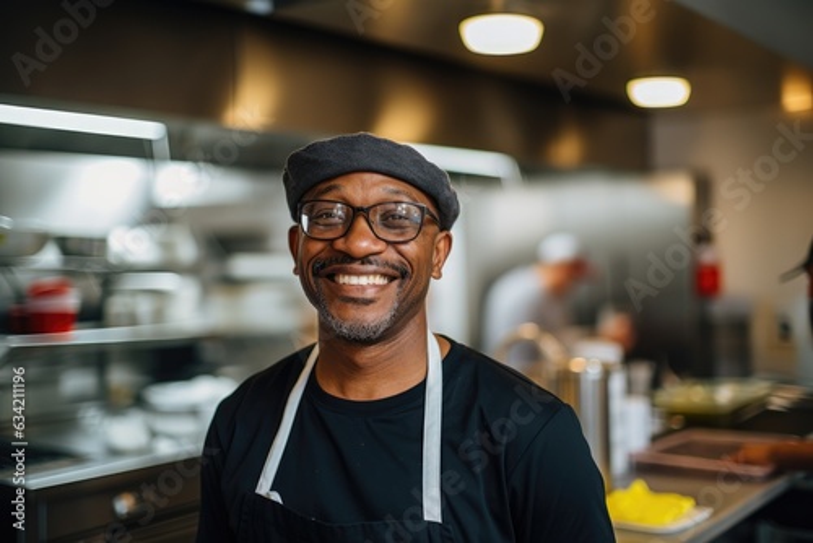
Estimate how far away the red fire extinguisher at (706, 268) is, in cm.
470.7
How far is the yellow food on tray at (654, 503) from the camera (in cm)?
217.2
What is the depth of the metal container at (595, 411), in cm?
243.0
